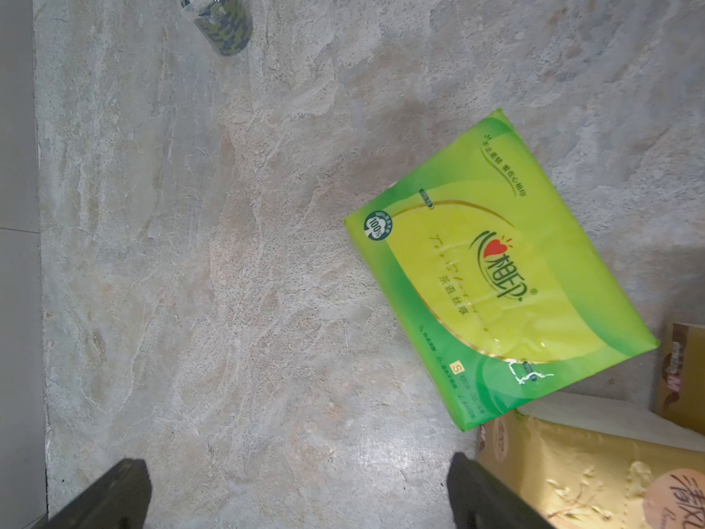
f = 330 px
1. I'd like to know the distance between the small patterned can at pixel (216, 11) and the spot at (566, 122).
24.6 cm
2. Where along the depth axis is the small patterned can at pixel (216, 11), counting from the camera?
22.8 cm
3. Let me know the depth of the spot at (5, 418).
29.0 cm
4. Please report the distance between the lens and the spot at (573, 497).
16.4 cm
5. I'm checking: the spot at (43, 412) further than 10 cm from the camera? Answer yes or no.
yes
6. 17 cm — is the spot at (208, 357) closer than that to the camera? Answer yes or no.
no
